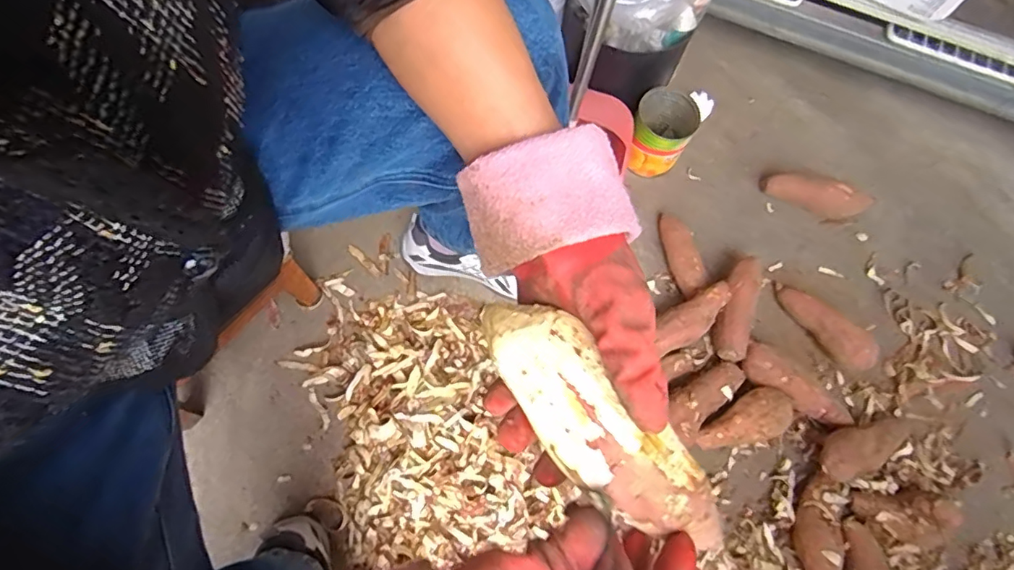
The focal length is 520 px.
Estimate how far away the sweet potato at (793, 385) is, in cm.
77.2
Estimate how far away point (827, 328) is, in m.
0.789
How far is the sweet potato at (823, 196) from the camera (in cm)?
87.7
